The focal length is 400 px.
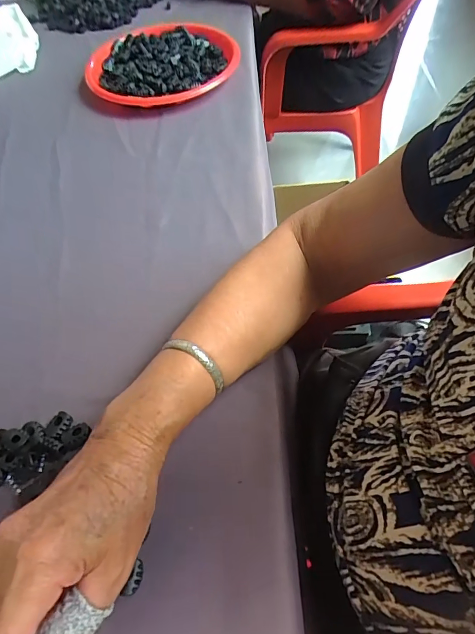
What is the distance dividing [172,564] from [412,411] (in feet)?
0.643

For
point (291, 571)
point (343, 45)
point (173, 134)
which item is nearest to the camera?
point (291, 571)

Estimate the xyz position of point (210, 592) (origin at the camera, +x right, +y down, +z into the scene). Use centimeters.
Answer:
(-1.8, 18.5, 27.1)

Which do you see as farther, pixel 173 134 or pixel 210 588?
pixel 173 134

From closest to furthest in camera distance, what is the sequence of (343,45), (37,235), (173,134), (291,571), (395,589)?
(395,589) < (291,571) < (37,235) < (173,134) < (343,45)

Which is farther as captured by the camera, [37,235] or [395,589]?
[37,235]

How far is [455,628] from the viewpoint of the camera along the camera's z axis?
23.2cm

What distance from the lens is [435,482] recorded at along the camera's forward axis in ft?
0.806

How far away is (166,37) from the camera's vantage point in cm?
63.7

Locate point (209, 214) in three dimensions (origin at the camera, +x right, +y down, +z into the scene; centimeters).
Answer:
(-3.1, -11.5, 45.3)

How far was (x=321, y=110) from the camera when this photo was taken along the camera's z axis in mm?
881

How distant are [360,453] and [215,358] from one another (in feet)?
0.429

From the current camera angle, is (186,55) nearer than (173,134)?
No

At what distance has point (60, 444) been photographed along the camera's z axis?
1.036 ft

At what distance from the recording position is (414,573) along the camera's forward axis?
9.68 inches

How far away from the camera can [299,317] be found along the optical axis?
335mm

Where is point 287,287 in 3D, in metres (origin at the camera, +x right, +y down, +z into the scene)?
(0.040, -0.023, 0.318)

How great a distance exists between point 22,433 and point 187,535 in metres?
0.152

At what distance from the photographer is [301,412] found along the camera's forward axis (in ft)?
1.273

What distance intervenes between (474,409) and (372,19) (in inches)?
31.18

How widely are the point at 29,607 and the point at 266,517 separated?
0.525ft

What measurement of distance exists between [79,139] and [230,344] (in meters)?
0.418

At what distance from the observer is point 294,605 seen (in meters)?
0.270
